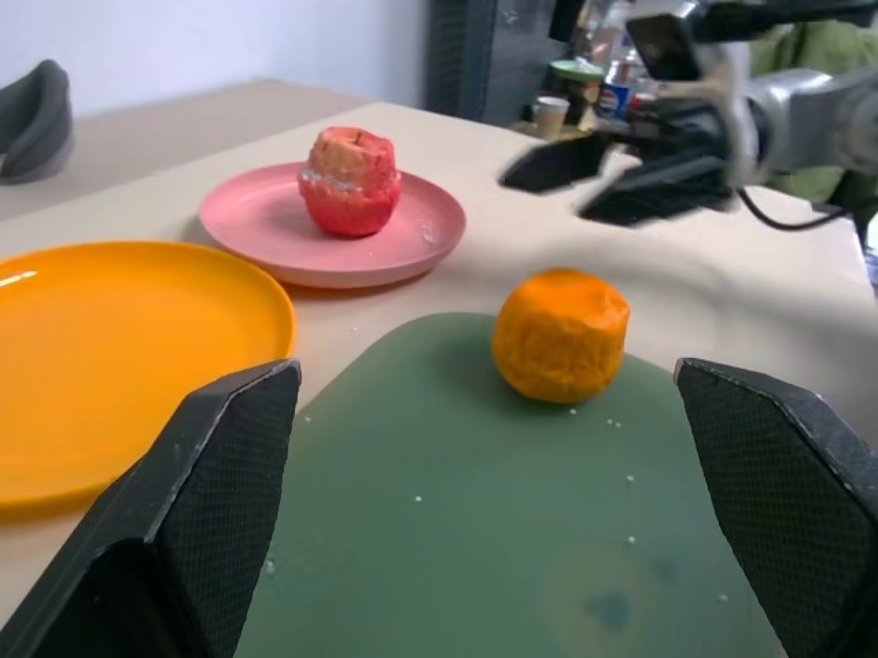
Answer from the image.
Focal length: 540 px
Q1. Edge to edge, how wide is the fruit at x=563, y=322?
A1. ~6.1 cm.

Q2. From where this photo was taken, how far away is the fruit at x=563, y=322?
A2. ~24.4 cm.

